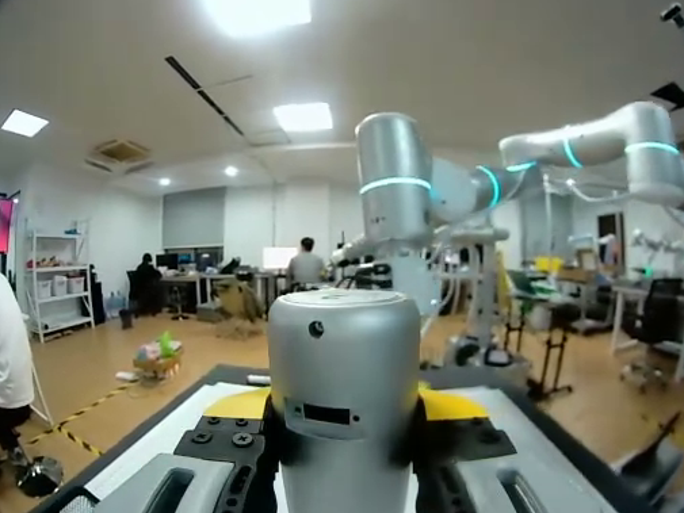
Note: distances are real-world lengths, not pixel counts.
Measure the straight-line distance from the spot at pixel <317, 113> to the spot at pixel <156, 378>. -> ~309 cm
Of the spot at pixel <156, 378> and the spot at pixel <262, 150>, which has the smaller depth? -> the spot at pixel <156, 378>
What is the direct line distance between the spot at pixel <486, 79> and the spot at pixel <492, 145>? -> ~170 cm
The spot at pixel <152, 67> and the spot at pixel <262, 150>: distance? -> ~226 cm
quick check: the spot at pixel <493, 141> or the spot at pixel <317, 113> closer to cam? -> the spot at pixel <317, 113>
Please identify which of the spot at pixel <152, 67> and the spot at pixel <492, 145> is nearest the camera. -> the spot at pixel <152, 67>
